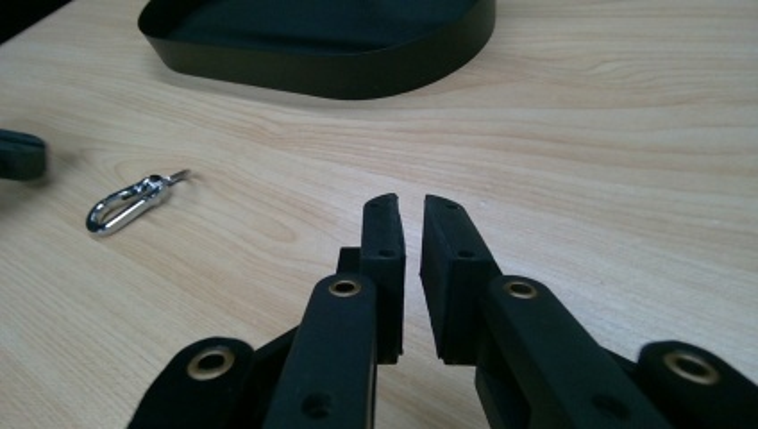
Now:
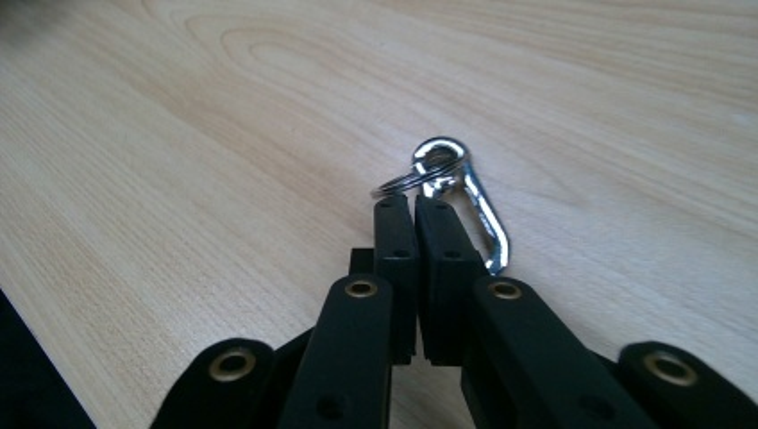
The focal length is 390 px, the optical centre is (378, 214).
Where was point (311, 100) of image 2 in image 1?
[206, 221]
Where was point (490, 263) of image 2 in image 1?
hidden
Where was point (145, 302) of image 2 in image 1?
[62, 400]
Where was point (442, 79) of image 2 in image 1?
[299, 195]
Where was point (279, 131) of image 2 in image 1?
[180, 247]
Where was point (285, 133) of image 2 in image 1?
[184, 248]
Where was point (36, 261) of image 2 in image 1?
out of view
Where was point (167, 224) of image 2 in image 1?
[86, 332]
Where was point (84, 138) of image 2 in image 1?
[22, 270]
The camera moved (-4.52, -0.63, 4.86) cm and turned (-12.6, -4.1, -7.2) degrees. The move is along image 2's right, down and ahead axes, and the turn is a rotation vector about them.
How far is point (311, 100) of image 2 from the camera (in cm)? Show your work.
Match in image 1: (206, 221)
Lens distortion: small
Without the rotation = (206, 221) rotated by (12.6, 4.1, 7.2) degrees = (240, 115)
Parallax in x = 240 - 311 = -71 px
Pixels from centre = 240 - 378 = -138 px
Depth = (focal length * move right - pixels from centre * move ahead) / parallax = (390 * (-4.52) - (-138) * 4.86) / (-71) = (-1762.8 - (-670.68)) / (-71) = -1092.12 / (-71) = 15.4 cm
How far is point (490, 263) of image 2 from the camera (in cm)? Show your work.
Match in image 1: hidden, so can't triangulate
Depth by eye ~ 10.8 cm
